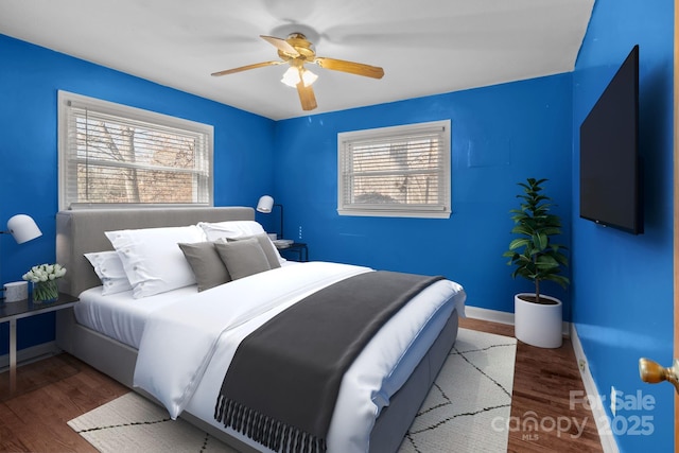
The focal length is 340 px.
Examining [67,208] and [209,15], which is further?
[67,208]

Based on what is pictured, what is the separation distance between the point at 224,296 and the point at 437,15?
7.41 feet

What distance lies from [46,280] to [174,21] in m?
1.99

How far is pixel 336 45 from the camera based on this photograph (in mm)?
2568

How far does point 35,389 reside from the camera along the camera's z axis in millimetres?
2197

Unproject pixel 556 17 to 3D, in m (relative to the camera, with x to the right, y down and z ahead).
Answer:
(1.43, -1.38, 2.21)

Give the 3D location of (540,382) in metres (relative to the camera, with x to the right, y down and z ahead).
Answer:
(1.38, 1.07, 2.30)

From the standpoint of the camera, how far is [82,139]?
2.86m

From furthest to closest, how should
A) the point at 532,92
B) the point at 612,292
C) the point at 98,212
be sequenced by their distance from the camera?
the point at 532,92 > the point at 98,212 > the point at 612,292

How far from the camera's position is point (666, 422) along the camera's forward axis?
1043mm

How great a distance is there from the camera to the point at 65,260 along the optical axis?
2.62 meters

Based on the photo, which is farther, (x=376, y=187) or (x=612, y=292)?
(x=376, y=187)

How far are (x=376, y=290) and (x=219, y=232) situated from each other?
1744mm

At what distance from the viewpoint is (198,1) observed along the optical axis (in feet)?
6.68

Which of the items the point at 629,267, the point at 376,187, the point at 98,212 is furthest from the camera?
the point at 376,187

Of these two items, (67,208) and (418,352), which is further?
(67,208)

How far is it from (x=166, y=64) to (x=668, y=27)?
3.25 m

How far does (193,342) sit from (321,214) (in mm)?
2978

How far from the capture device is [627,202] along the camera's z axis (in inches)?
47.4

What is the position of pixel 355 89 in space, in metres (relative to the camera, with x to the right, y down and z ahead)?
(0.17, -1.45, 3.56)

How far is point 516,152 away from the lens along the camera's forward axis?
332cm

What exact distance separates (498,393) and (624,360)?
0.91 m

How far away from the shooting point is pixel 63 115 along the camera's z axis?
271 cm
